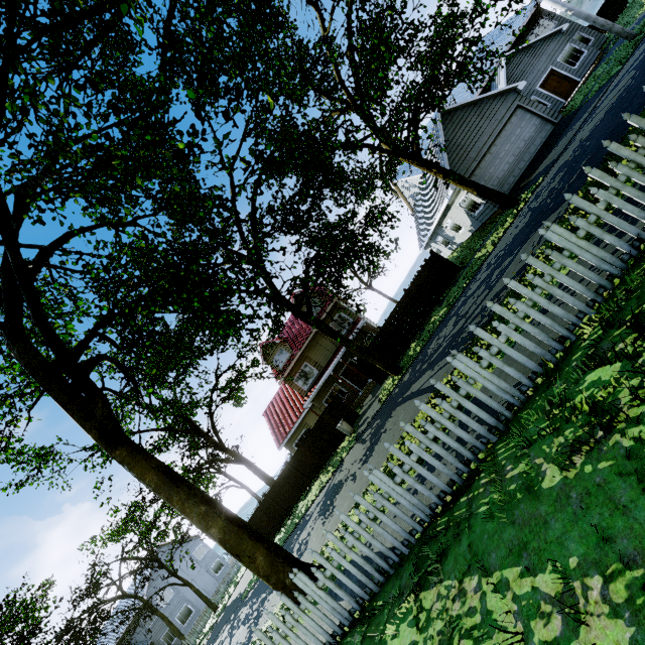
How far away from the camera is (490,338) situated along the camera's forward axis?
4.25m

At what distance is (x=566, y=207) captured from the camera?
851 cm

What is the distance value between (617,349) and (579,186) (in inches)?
302

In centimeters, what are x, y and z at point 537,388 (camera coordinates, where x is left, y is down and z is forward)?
(-275, 85, 413)

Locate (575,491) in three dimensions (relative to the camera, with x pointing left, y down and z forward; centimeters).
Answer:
(-202, 134, 257)

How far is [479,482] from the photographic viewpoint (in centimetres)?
398

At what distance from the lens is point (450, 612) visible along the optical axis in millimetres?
2979

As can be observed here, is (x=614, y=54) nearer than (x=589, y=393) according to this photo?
No

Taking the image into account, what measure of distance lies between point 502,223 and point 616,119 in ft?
22.3

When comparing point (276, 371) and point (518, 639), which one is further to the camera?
point (276, 371)

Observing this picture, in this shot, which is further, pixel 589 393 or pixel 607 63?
pixel 607 63

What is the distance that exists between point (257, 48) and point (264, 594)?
58.4 feet

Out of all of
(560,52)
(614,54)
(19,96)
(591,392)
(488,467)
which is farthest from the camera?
(560,52)

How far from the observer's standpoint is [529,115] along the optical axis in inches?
731

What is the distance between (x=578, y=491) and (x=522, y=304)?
233 cm

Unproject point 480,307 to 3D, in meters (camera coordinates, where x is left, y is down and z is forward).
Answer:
(-4.98, -0.46, 10.18)

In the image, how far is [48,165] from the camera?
8828mm

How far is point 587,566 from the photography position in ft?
6.96

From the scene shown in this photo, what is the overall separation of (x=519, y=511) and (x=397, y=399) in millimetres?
10361

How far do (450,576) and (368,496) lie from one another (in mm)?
5112

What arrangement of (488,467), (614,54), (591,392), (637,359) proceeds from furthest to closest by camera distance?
(614,54)
(488,467)
(591,392)
(637,359)

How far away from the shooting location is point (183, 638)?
27828mm

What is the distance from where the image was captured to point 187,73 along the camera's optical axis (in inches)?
488
